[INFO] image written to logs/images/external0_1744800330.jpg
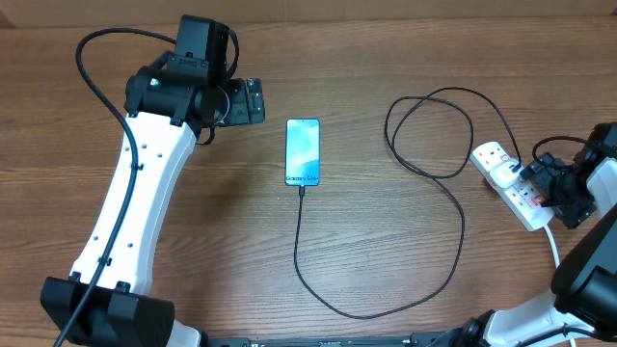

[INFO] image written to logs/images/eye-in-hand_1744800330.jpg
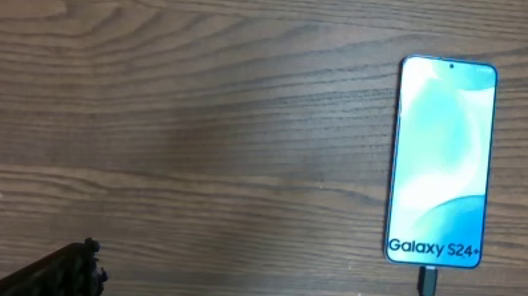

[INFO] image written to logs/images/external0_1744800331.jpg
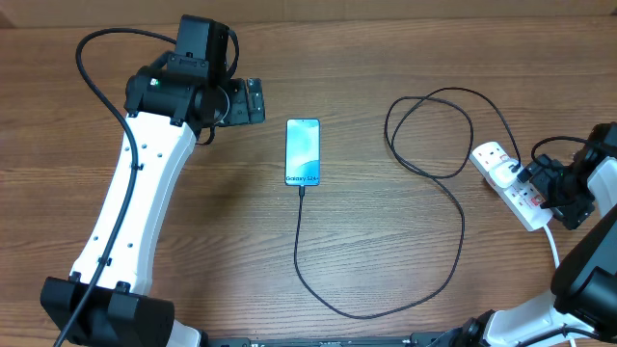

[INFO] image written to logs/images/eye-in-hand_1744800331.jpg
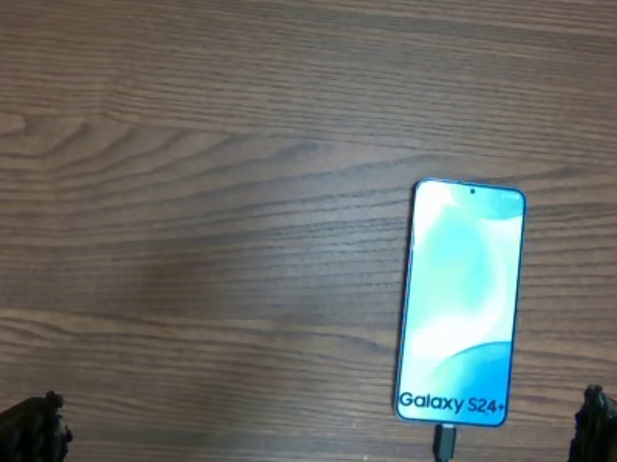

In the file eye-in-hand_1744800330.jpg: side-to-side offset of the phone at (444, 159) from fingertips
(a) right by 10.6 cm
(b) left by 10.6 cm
(a) right by 10.6 cm
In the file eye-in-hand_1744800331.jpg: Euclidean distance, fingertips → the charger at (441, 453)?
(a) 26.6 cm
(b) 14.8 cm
(a) 26.6 cm
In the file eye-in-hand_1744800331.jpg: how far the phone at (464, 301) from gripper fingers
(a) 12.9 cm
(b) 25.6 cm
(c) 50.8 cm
(b) 25.6 cm
